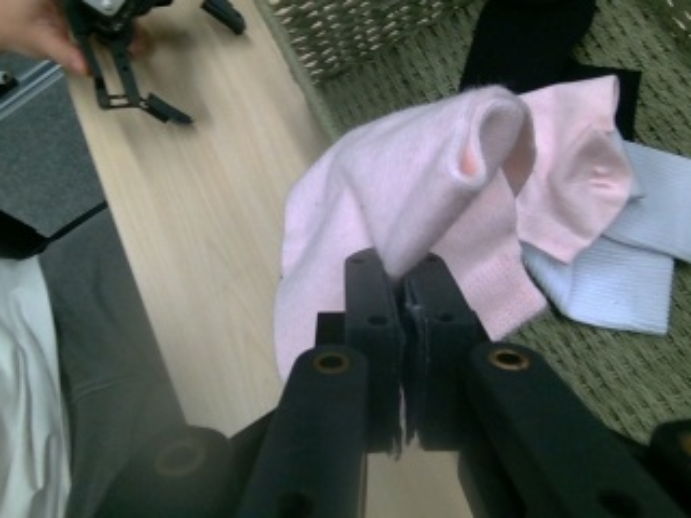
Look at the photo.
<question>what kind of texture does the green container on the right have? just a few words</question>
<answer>woven, basket-like</answer>
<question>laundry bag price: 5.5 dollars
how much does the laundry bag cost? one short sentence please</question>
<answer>the laundry bag costs 5.5 dollars.</answer>
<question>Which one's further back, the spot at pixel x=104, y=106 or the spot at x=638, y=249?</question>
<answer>It would be the spot at pixel x=104, y=106.</answer>
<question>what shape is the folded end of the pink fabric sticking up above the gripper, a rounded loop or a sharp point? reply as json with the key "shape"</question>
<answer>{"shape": "rounded loop"}</answer>
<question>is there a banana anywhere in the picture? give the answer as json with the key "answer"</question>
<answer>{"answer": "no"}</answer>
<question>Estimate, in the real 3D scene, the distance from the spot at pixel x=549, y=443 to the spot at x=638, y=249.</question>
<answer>~29.4 centimetres</answer>
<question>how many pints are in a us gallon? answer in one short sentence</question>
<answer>there are 8 pints in a us gallon.</answer>
